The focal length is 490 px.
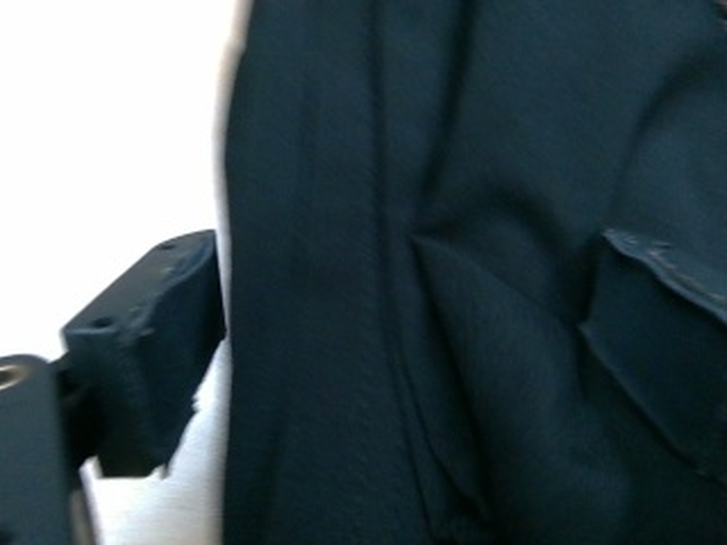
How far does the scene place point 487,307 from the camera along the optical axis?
0.114 m

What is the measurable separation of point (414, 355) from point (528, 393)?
0.026 m

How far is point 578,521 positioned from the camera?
0.093 metres

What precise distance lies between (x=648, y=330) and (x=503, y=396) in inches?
1.23

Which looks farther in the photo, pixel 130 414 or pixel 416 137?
pixel 416 137

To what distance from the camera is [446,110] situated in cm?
13.6

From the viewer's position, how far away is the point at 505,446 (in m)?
0.101

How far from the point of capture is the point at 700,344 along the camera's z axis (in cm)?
7.7

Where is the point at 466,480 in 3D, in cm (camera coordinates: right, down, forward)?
(2.2, 4.4, 10.3)

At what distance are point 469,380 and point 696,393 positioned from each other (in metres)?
0.043

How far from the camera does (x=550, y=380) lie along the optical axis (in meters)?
0.105

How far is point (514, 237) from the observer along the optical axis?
12.0cm

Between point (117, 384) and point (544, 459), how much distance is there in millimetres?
79

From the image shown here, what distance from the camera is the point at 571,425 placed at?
0.101 metres

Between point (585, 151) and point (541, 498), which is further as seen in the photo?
point (585, 151)

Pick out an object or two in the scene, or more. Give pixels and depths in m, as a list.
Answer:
- cloth (482, 228): 0.122 m

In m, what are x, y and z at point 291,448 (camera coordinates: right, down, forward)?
(-0.015, 0.037, 0.105)
